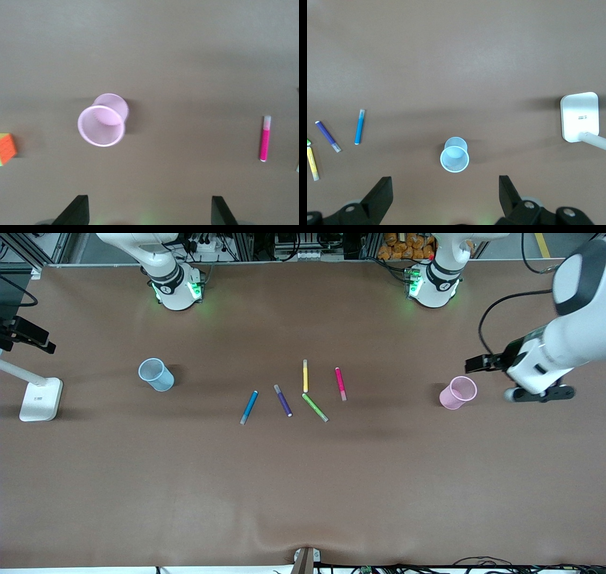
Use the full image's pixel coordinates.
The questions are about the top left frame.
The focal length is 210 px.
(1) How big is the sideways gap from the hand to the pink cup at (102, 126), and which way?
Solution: left 135mm
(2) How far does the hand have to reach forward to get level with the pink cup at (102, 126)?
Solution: 340mm
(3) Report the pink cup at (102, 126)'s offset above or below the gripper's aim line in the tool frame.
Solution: up 41mm
